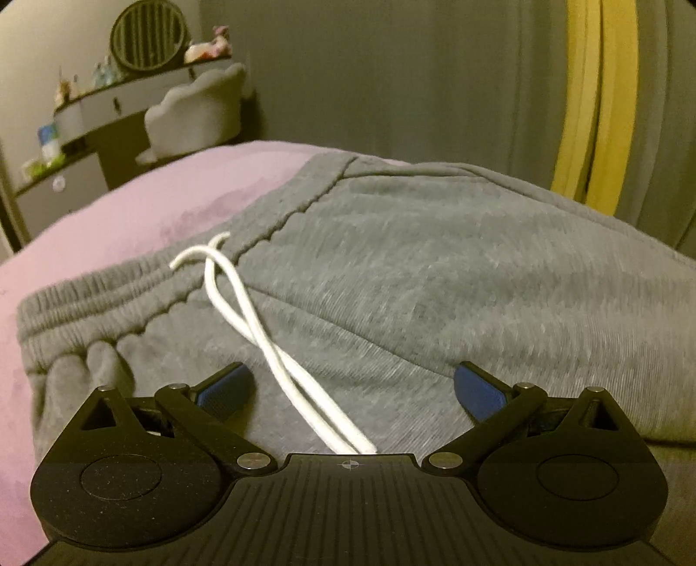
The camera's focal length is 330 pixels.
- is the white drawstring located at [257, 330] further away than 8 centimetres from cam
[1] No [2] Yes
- [2] Yes
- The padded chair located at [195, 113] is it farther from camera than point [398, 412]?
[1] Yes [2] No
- [1] Yes
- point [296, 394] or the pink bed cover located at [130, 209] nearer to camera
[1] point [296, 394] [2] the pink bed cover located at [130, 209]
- [1] point [296, 394]
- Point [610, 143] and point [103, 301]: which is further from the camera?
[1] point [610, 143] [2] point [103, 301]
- [1] point [610, 143]
